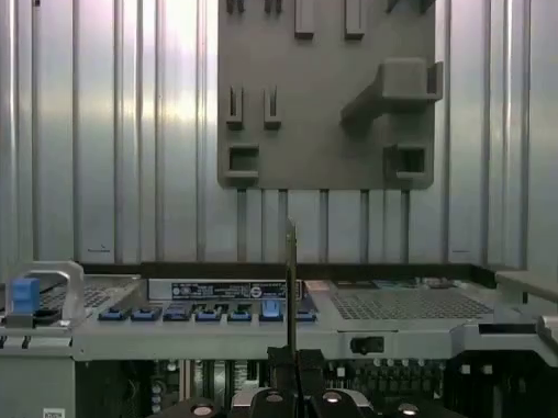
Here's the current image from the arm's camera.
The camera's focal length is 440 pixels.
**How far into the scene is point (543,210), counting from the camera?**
Roughly 433 millimetres.

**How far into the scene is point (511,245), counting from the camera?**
Roughly 433 millimetres.

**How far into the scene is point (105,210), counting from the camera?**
Roughly 414 millimetres.

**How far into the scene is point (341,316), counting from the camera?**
Roughly 287 millimetres.

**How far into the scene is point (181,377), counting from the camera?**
Roughly 390 millimetres.

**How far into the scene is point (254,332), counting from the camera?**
Roughly 254 millimetres.

